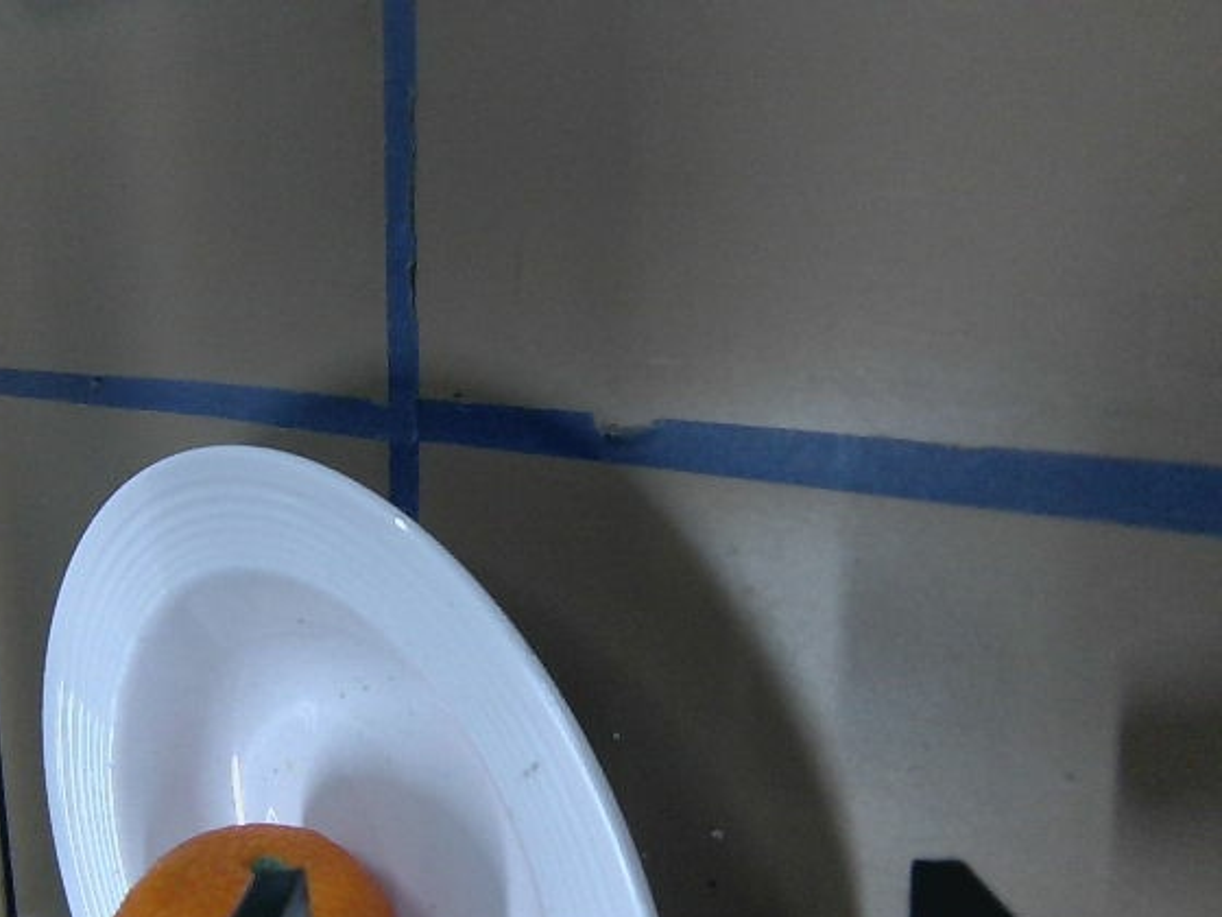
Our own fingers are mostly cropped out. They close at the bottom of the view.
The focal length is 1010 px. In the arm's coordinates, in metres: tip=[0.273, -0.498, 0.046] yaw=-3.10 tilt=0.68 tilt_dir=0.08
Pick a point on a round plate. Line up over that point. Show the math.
Round plate: at (273, 653)
Where the gripper would land: (642, 871)
Gap right in the image ≈ -0.125 m
Gap up in the image ≈ 0.014 m
Image right, in the arm's axes = (cos(yaw), sin(yaw)) = (cos(-3.10), sin(-3.10)) = (-0.999, -0.042)
Image up, in the arm's axes = (-sin(yaw), cos(yaw)) = (0.042, -0.999)
Move = gap right × image right + gap up × image up = -0.125 × (-0.999, -0.042) + 0.014 × (0.042, -0.999) = (0.125, -0.009) m
New position = tip + move = (0.273, -0.498) + (0.125, -0.009) = (0.398, -0.507) m
Length of the move = √(0.125² + (-0.009)²) = 0.125 m
Lined up before the move (within 0.02 m)? 0.125 ≥ 0.02, so no
